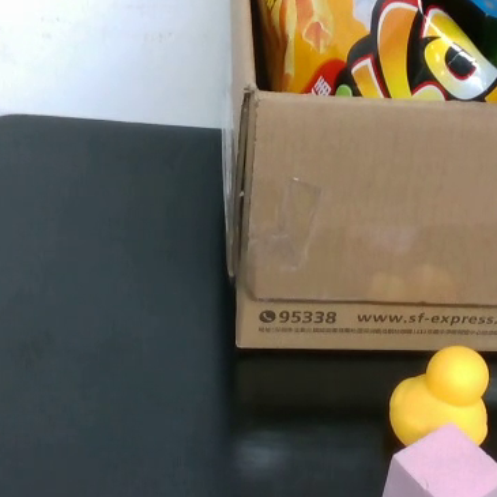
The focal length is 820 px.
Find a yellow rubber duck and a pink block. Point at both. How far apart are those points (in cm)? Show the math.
Yellow rubber duck: pixel (445, 395), depth ≈ 39.4 cm
Pink block: pixel (445, 488), depth ≈ 34.6 cm
Gap in the image plane ≈ 3.4 cm
Depth gap = 39.4 - 34.6 = 4.8 cm
Distance = sqrt(gap in the image plane^2 + depth gap^2) = sqrt(3.4^2 + 4.8^2) = 5.9 cm
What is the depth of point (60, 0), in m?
0.57
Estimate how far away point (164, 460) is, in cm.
38.4
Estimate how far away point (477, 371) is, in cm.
39.4
